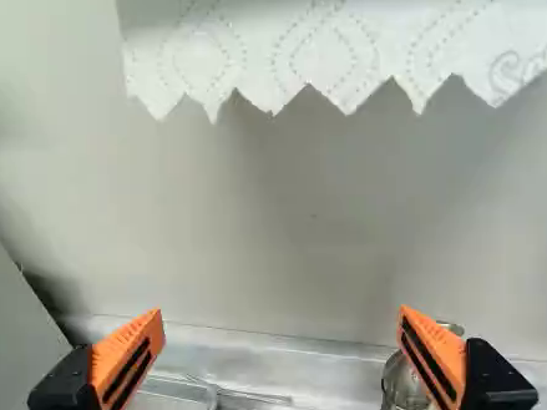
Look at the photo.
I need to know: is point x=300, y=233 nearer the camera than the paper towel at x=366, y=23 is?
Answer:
No.
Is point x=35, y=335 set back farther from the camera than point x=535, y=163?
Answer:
Yes.
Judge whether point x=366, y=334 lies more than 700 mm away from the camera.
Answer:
No.
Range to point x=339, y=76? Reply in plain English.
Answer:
Along the camera's viewing axis, point x=339, y=76 is 98 mm out.
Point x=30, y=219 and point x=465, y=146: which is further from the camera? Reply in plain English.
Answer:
Seen from the camera, of point x=30, y=219 and point x=465, y=146 the further one is point x=30, y=219.
